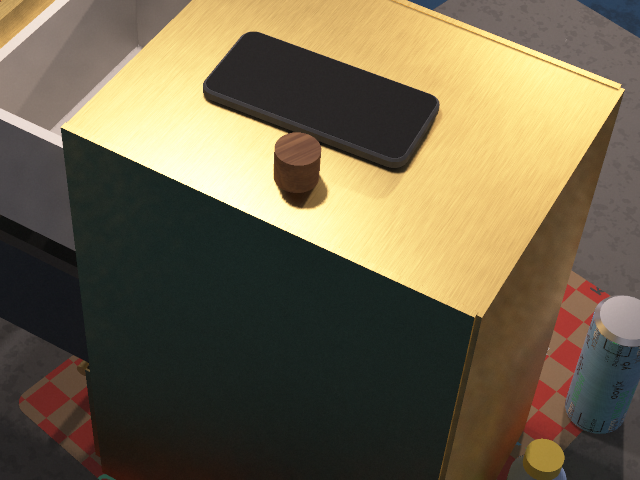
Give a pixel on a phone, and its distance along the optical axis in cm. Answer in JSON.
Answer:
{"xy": [322, 98], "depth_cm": 86.5}

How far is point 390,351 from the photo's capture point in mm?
826

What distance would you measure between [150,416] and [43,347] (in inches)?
8.93

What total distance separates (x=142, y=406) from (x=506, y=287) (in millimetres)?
350

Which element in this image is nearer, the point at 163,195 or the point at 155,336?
the point at 163,195

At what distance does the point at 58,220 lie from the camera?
938 mm

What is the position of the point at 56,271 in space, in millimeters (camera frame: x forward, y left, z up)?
(984, 189, -23)

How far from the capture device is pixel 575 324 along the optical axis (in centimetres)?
127.6

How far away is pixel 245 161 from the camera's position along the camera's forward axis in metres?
0.84

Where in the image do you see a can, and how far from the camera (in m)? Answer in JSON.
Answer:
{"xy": [607, 367], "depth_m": 1.123}

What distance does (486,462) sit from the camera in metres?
1.05

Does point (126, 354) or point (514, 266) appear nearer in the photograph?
point (514, 266)

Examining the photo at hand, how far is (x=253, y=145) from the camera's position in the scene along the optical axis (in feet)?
2.77

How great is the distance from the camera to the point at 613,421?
1179 mm

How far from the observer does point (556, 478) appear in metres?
1.06

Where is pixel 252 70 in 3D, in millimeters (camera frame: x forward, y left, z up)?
(879, 43, 108)

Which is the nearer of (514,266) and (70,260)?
(514,266)

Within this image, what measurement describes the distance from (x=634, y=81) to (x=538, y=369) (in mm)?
513

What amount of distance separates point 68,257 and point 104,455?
16.4 cm
